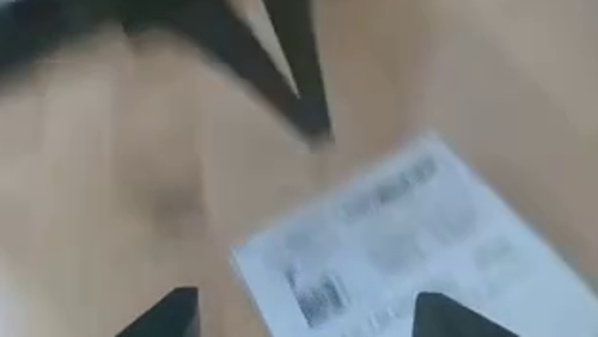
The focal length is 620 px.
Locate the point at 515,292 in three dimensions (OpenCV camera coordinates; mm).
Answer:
(60, 35, 175)

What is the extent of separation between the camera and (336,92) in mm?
284

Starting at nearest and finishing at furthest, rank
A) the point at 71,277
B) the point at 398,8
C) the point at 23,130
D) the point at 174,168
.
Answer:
1. the point at 71,277
2. the point at 174,168
3. the point at 398,8
4. the point at 23,130

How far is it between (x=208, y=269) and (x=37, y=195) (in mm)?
126

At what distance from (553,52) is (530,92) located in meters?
0.024

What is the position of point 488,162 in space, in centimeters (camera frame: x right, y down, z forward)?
(6.7, -0.2, 22.6)

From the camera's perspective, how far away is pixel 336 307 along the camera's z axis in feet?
0.623

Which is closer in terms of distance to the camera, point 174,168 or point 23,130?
point 174,168

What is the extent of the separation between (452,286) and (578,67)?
0.371ft

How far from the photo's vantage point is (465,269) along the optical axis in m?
0.184

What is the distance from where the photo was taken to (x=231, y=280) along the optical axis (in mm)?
228

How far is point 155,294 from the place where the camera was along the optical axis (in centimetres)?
23.6

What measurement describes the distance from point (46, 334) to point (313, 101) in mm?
140

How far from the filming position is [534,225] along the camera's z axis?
0.661 ft

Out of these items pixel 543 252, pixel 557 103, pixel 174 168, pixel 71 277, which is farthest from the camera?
pixel 174 168

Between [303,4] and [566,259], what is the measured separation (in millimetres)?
113

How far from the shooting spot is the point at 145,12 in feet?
0.628

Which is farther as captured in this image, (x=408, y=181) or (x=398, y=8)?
(x=398, y=8)

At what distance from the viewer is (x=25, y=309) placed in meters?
0.255

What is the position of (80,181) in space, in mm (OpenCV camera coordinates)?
(-108, 7, 305)

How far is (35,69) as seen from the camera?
413mm

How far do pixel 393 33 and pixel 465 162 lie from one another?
0.308ft

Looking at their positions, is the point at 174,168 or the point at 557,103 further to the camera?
the point at 174,168
